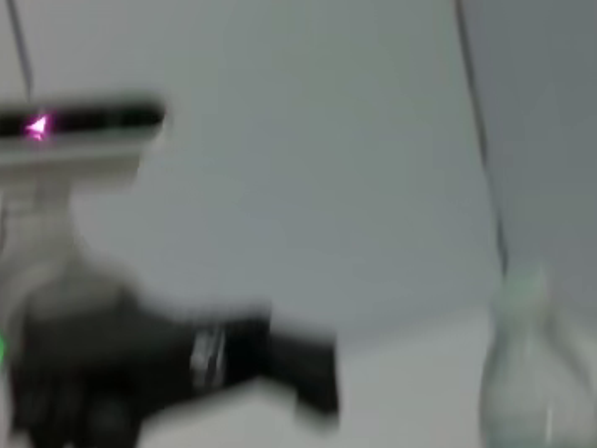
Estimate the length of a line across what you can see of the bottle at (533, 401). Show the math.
True span ≈ 5.3 cm
Endpoints: (480, 412), (590, 390)
Span in pixels = √((590 - 480)² + (412 - 390)²) = 112 px
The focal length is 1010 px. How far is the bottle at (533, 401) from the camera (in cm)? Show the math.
Distance from the camera = focal length · true span / span in pixels = 1010 · 5.3 / 112 = 47.8 cm
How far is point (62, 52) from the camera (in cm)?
84.4
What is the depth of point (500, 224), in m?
0.997
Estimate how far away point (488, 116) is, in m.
0.972
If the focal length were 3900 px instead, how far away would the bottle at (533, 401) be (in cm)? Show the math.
Distance from the camera = focal length · true span / span in pixels = 3900 · 5.3 / 112 = 184.6 cm
